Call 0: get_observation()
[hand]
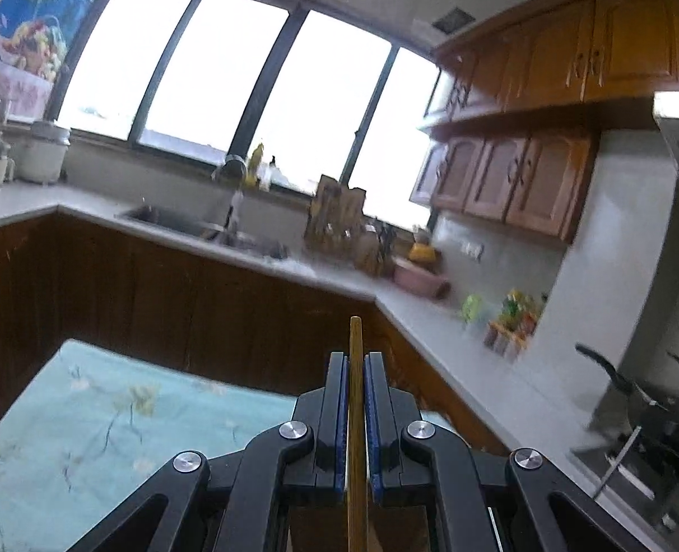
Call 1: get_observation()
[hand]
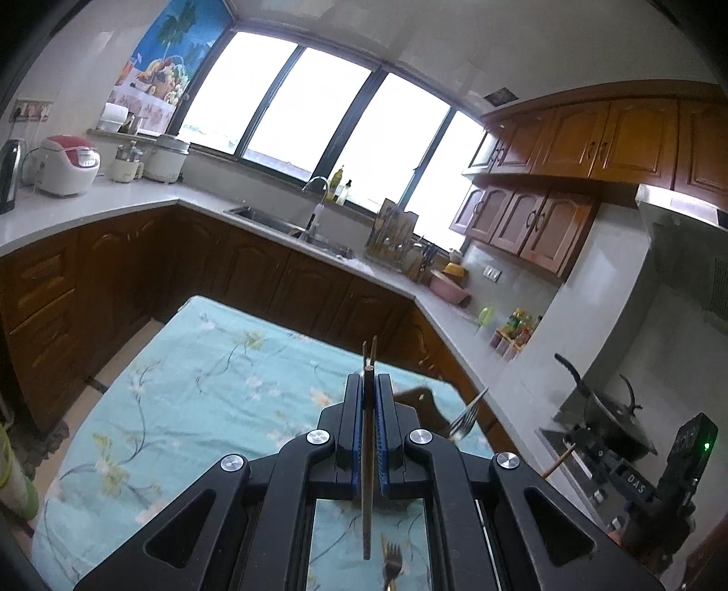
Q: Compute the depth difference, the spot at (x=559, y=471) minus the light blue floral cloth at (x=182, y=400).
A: 0.17 m
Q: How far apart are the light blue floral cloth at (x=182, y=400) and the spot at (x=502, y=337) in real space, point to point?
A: 1.35 m
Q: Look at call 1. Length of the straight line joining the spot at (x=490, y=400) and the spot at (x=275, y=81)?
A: 2.40 m
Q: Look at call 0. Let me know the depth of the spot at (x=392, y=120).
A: 2.02 m
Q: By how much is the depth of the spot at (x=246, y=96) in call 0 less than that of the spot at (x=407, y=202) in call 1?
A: 0.30 m
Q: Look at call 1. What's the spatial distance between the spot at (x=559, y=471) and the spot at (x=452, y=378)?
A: 0.55 m
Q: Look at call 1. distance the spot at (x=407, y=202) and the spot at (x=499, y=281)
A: 0.93 m
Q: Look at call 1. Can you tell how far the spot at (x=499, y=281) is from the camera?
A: 1.77 m
